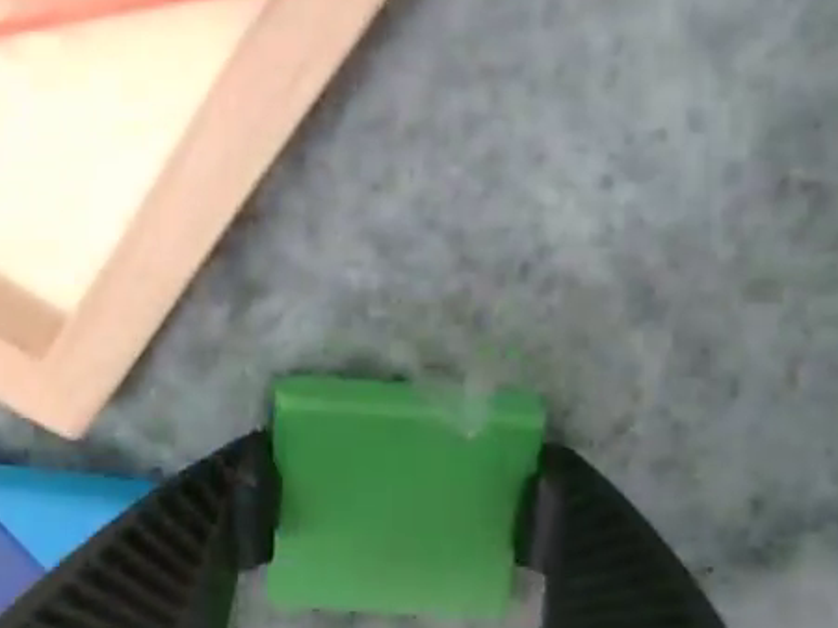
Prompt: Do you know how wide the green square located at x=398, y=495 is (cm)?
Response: around 3.2 cm

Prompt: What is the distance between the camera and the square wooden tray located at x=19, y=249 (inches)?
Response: around 4.2 in

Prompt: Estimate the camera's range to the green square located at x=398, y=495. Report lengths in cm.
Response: around 11.4 cm

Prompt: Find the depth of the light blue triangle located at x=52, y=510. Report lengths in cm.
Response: around 11.9 cm

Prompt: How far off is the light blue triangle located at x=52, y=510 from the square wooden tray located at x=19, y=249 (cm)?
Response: around 3.8 cm

